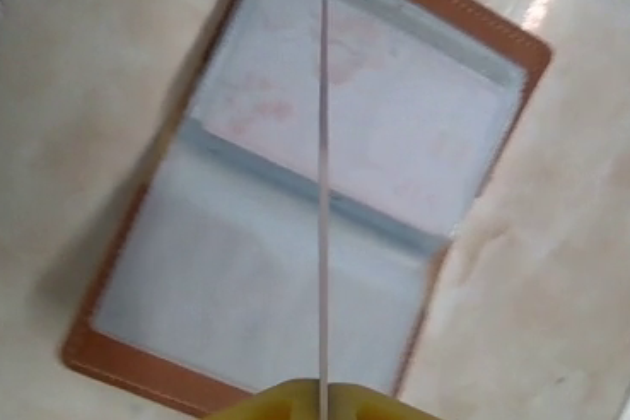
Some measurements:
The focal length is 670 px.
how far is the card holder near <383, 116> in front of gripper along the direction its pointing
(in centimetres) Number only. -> 13.1
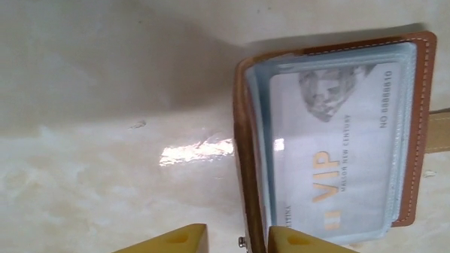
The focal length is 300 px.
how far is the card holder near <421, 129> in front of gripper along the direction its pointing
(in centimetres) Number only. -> 6.1
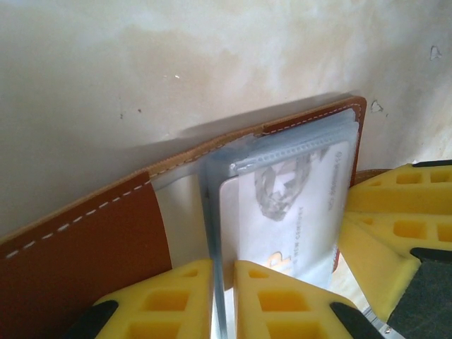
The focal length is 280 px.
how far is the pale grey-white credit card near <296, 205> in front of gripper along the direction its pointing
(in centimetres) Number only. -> 1.2
